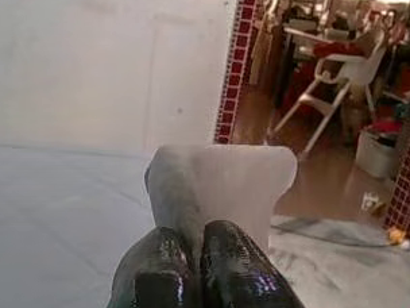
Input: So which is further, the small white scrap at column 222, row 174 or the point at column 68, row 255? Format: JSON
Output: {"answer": "point at column 68, row 255"}
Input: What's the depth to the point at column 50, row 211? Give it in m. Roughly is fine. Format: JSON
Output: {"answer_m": 0.48}
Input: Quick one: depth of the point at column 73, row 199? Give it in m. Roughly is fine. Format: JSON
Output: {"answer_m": 0.51}
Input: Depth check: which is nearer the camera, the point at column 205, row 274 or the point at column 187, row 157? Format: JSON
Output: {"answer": "point at column 205, row 274"}
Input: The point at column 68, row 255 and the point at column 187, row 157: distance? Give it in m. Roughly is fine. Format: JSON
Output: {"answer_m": 0.31}
